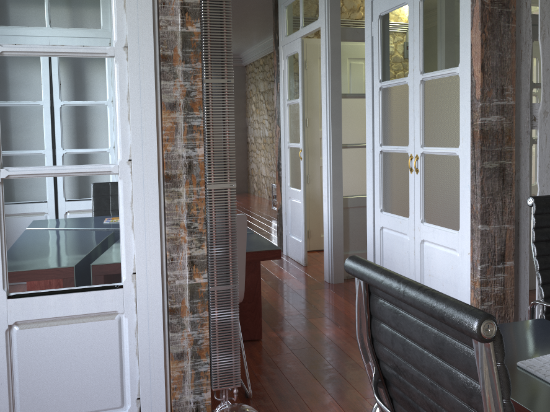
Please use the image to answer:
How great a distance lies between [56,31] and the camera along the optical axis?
1904mm

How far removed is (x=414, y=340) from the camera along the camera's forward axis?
40.0 inches

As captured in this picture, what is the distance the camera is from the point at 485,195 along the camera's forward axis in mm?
2372

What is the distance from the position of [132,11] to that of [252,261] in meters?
1.48

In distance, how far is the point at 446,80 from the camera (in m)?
3.01

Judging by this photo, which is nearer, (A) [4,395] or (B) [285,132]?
(A) [4,395]

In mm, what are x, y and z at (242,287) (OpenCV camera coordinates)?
(-155, 387, 2656)

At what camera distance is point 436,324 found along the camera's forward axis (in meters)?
0.94

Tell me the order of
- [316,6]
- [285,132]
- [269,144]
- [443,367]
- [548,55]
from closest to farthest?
[443,367], [548,55], [316,6], [285,132], [269,144]

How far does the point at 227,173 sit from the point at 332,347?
1.68 metres

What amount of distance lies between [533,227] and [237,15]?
254 inches

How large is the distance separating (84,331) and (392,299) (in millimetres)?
1394

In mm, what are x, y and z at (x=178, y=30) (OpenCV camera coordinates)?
(-360, -652, 1995)

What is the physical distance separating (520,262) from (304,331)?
1.55 m

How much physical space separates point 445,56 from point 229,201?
5.37 ft

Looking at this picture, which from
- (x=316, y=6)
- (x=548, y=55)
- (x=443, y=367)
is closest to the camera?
(x=443, y=367)

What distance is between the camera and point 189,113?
205 cm

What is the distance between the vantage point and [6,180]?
192 centimetres

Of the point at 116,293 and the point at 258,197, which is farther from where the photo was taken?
the point at 258,197

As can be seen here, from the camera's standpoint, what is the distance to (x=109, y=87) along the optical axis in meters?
1.98

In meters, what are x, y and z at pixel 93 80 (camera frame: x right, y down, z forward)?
(-0.66, -0.46, 1.96)

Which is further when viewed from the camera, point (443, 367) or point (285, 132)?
point (285, 132)

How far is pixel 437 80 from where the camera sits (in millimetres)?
3082
